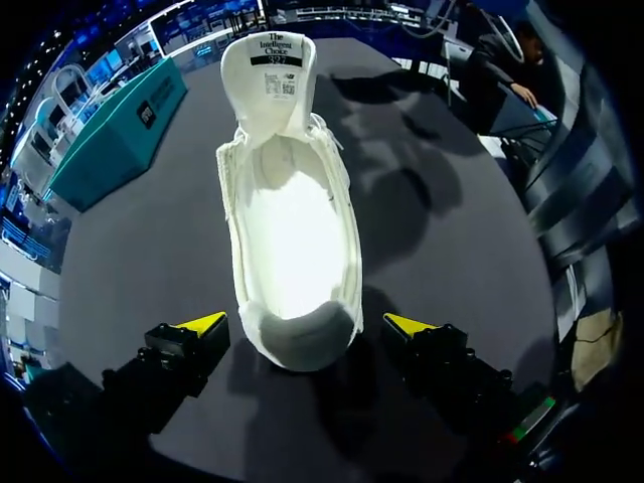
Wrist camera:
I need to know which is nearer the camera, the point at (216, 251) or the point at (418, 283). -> the point at (418, 283)
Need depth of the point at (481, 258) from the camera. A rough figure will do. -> 19 cm
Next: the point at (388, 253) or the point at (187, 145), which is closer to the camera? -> the point at (388, 253)
